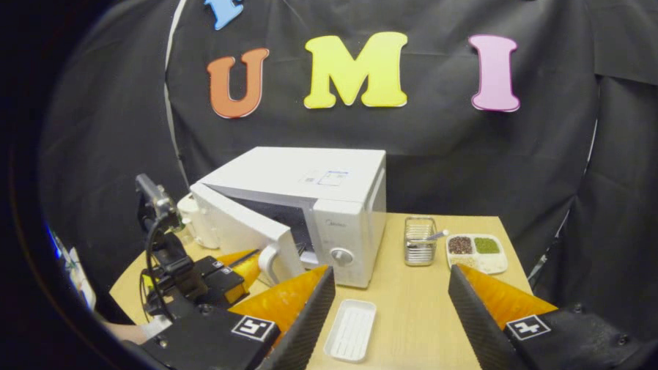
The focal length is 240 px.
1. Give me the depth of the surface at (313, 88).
77.4cm
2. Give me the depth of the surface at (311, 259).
56.0cm
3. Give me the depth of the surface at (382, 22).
59.1cm
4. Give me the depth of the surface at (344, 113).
78.3cm
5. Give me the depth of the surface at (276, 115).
86.1cm
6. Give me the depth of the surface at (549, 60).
38.3cm
